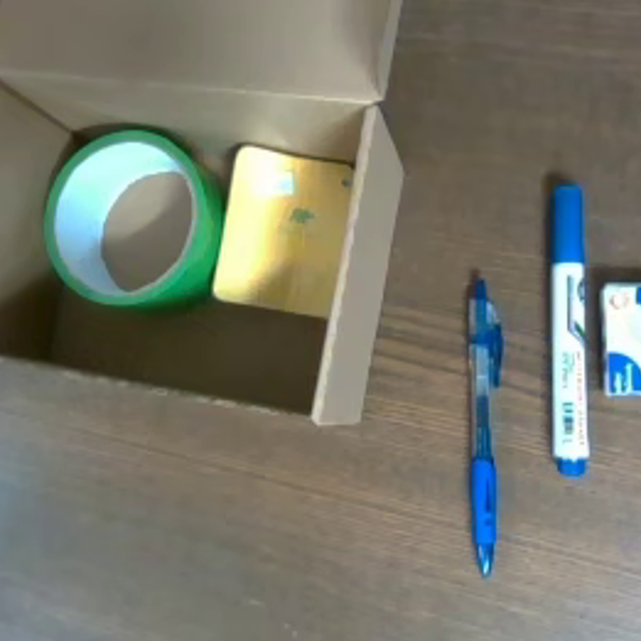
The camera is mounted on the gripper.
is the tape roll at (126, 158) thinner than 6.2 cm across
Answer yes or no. no
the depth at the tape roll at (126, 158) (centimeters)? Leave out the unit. 42.6
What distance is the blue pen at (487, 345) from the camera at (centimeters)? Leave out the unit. 39.7
